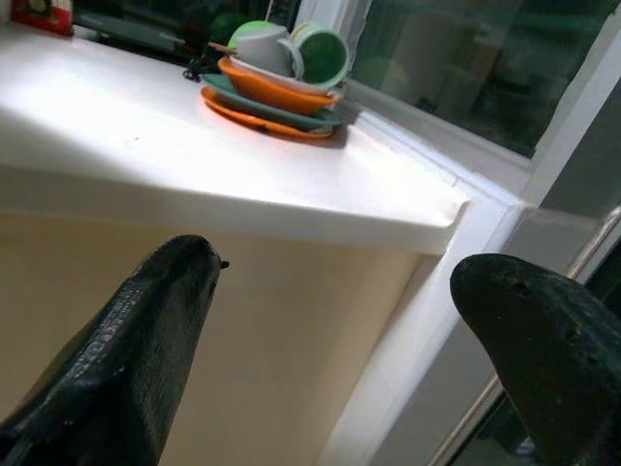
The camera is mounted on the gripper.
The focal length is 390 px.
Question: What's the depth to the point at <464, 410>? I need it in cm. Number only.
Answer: 53.4

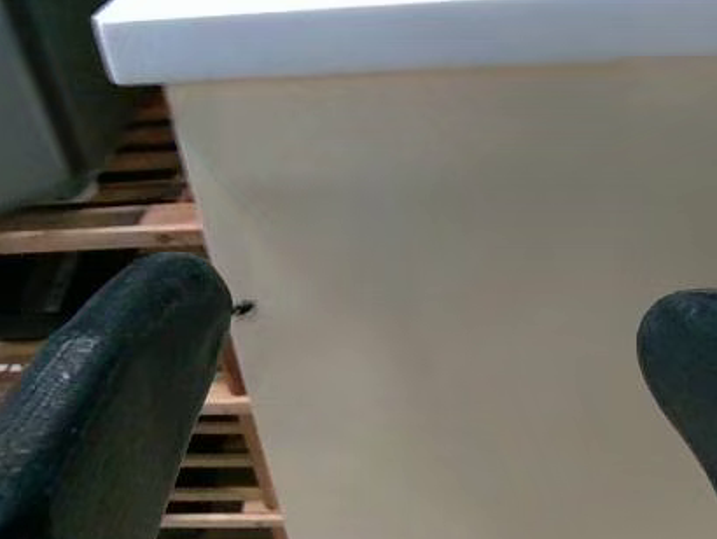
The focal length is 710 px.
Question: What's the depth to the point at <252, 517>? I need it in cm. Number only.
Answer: 70.7

